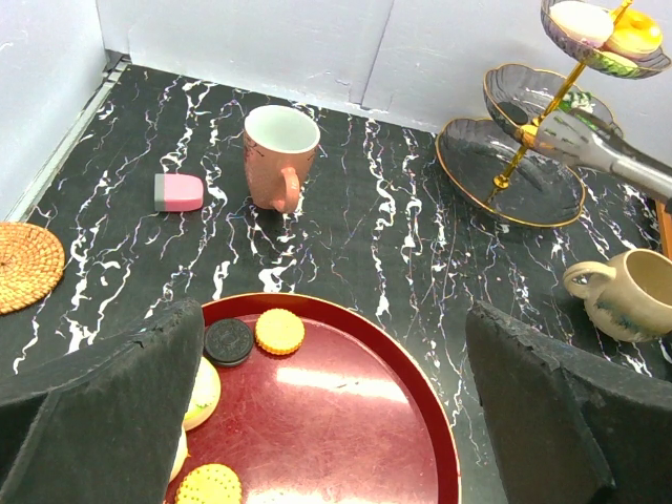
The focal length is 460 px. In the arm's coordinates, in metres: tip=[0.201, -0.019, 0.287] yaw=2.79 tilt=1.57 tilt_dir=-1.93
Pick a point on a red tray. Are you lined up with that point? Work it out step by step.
Red tray: at (328, 429)
Where the gripper would land if lowered vertically: (252, 497)
Gap right in the image ~ 0.060 m
Gap up in the image ~ 0.057 m
Image right, in the arm's axes = (cos(yaw), sin(yaw)) = (cos(2.79), sin(2.79)) = (-0.939, 0.344)
Image up, in the arm's axes = (-sin(yaw), cos(yaw)) = (-0.344, -0.939)
Move = gap right * image right + gap up * image up = 0.060 * (-0.939, 0.344) + 0.057 * (-0.344, -0.939) = (-0.076, -0.033) m
Target = tip + move = (0.201, -0.019) + (-0.076, -0.033) = (0.125, -0.052) m
Distance to move = sqrt((-0.076)**2 + (-0.033)**2) = 0.083 m
Lined up (within 0.02 m)? 0.083 >= 0.02, so no
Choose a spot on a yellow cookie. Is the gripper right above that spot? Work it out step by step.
Yellow cookie: at (278, 326)
Where the gripper would land if lowered vertically: (252, 497)
Gap right in the image ~ 0.006 m
Gap up in the image ~ 0.148 m
Image right, in the arm's axes = (cos(yaw), sin(yaw)) = (cos(2.79), sin(2.79)) = (-0.939, 0.344)
Image up, in the arm's axes = (-sin(yaw), cos(yaw)) = (-0.344, -0.939)
Move = gap right * image right + gap up * image up = 0.006 * (-0.939, 0.344) + 0.148 * (-0.344, -0.939) = (-0.057, -0.137) m
Target = tip + move = (0.201, -0.019) + (-0.057, -0.137) = (0.144, -0.156) m
Distance to move = sqrt((-0.057)**2 + (-0.137)**2) = 0.148 m
Lined up (within 0.02 m)? 0.148 >= 0.02, so no
